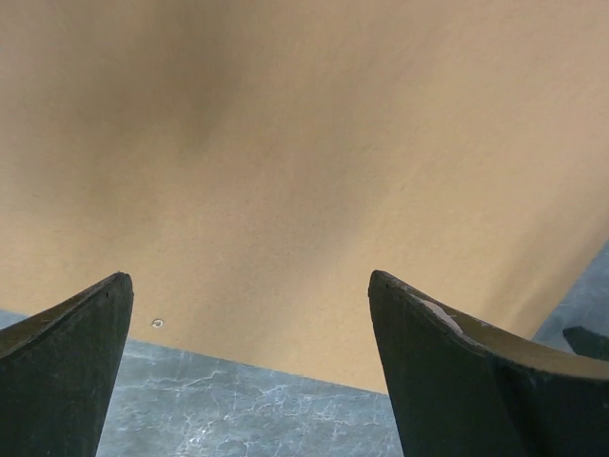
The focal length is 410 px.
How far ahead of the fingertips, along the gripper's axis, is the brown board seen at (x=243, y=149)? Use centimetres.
6.4 centimetres

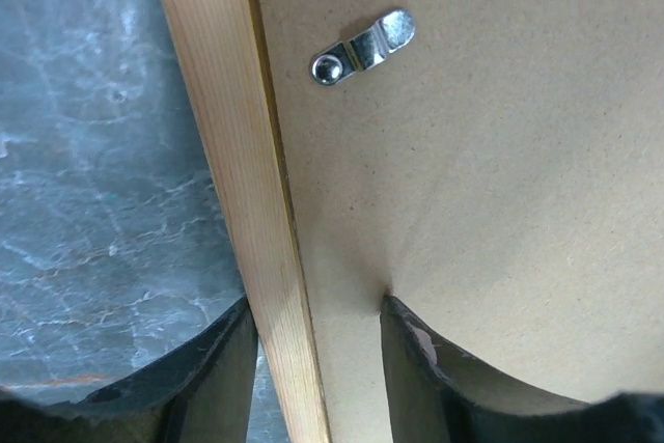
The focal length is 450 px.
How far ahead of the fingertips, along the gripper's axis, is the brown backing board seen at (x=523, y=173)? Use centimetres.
2.1 centimetres

